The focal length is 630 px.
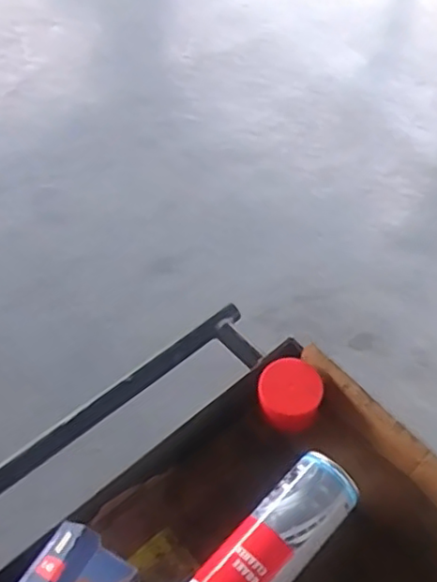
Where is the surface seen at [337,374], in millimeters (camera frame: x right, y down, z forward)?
(125, 88, 657)

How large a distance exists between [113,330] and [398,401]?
768 mm

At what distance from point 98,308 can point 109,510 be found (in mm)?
1104

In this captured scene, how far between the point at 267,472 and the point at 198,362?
16.1 centimetres

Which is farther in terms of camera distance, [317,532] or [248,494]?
[248,494]

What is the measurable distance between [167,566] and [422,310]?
1.329 metres

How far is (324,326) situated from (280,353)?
107.4cm

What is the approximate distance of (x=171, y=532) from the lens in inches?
23.97

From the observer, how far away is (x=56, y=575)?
0.445 metres

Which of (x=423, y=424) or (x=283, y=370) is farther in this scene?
(x=423, y=424)

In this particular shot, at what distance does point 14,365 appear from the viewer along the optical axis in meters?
1.657

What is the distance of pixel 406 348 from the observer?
5.537 feet

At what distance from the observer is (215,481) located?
2.115 feet

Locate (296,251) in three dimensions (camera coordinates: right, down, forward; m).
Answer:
(0.226, -0.111, 1.822)

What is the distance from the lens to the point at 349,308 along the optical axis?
5.761 feet

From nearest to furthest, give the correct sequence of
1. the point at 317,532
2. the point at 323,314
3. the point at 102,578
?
the point at 102,578 → the point at 317,532 → the point at 323,314

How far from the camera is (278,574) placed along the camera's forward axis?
534mm

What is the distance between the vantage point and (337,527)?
23.17 inches

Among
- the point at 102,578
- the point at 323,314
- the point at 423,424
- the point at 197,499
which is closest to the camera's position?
the point at 102,578

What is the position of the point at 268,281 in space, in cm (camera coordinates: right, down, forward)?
(14.1, -2.4, 176.5)

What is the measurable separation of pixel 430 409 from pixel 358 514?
1063mm

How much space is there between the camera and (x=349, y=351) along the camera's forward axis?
168.9 cm

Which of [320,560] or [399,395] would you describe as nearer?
[320,560]
